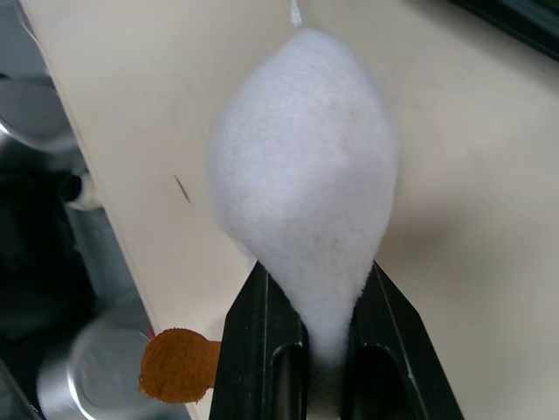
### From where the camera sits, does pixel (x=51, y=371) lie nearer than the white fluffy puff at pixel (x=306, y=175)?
No.

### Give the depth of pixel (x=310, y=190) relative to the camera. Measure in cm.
6.5

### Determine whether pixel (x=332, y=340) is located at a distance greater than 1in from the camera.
Yes.

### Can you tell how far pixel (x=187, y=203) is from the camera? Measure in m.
0.161

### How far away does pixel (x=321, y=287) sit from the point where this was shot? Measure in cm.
6.4

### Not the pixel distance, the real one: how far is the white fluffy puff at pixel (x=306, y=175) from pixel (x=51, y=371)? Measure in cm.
28.2

